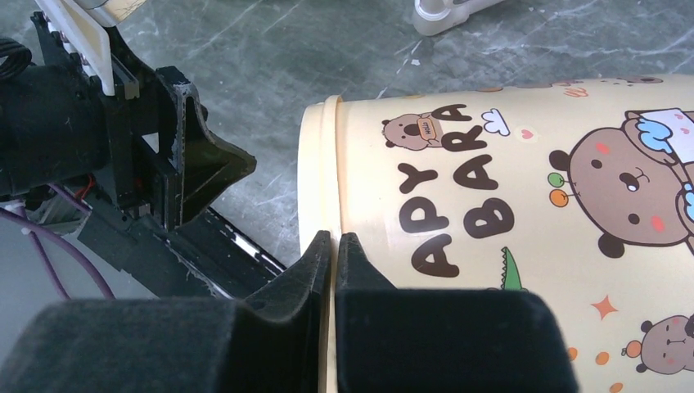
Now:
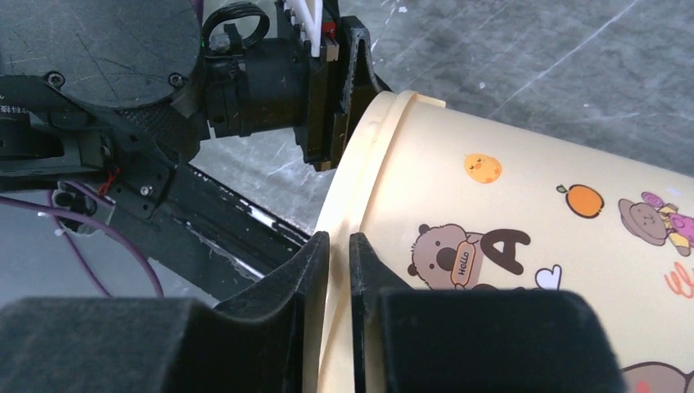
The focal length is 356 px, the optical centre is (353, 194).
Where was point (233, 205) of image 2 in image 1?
[217, 230]
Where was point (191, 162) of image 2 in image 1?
hidden
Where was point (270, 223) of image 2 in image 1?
[253, 253]
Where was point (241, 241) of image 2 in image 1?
[220, 267]
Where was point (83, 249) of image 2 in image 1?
[50, 251]
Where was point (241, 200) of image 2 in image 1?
[226, 225]
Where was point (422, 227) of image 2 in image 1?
hidden
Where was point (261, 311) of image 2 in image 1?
on the gripper
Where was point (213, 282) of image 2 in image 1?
hidden
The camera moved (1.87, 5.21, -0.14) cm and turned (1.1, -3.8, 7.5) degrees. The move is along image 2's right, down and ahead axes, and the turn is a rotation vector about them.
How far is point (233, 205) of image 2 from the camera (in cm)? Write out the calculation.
Same point in image 1: (217, 230)
Lens distortion: small
Without the rotation = (217, 230) rotated by (-1.1, 3.8, -7.5) degrees = (249, 252)
Shift in y = 252 - 205 = 47 px
Pixels from centre = 252 - 194 = 58 px
Depth = (focal length * move down - pixels from centre * move ahead) / shift = (356 * 5.21 - 58 * (-0.14)) / 47 = (1854.76 - (-8.12)) / 47 = 1862.88 / 47 = 39.6 cm
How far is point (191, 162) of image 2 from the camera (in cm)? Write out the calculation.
Same point in image 1: hidden, so can't triangulate
Depth ≈ 41.0 cm
